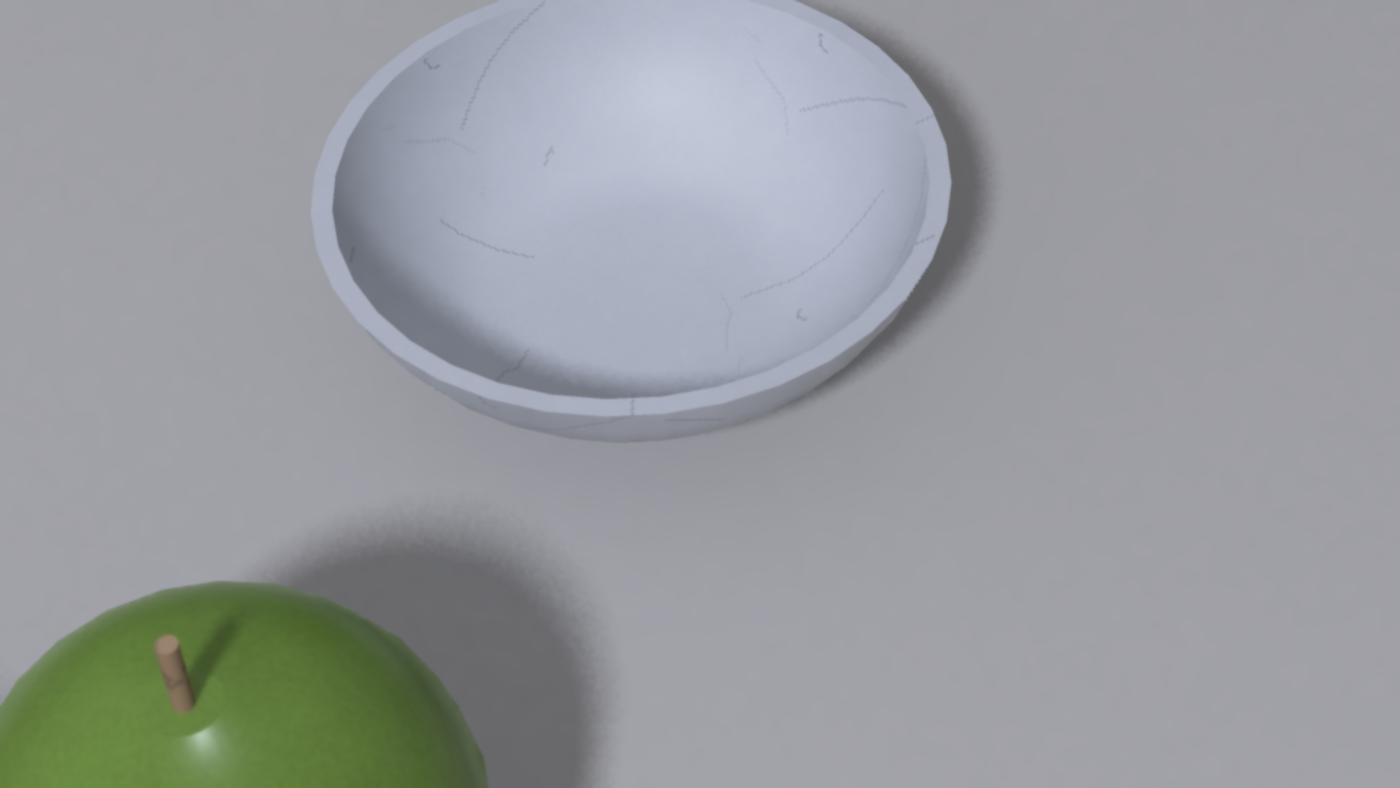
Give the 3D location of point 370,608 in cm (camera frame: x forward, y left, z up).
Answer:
(35.7, 4.4, -2.9)

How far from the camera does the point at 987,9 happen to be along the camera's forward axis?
1.431 ft

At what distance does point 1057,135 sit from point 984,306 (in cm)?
3.9

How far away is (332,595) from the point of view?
14.13 inches

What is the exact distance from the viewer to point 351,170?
15.02 inches

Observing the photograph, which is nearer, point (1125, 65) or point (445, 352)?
point (445, 352)

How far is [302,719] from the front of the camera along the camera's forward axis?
27.9 cm

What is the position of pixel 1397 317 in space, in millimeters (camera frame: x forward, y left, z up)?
(386, -101, 11)

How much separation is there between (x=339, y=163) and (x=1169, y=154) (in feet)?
0.419

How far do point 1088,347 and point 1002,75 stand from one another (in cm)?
6.0

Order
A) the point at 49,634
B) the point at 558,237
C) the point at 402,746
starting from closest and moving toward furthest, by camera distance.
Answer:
the point at 402,746
the point at 49,634
the point at 558,237

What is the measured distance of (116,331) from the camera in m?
0.394

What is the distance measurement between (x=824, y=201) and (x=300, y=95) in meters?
0.091

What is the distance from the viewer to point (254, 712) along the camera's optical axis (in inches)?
10.98

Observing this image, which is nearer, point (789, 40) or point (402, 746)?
point (402, 746)

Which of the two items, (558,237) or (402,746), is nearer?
(402,746)

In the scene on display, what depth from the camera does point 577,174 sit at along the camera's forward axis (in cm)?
40.6

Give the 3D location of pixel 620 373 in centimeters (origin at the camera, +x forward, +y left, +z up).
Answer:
(37.9, 1.1, 0.3)

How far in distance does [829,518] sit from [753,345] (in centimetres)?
3.1

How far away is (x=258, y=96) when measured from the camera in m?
0.428

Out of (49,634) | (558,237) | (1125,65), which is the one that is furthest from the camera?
(1125,65)

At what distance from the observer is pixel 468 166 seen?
1.313ft

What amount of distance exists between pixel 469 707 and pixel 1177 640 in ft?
0.304
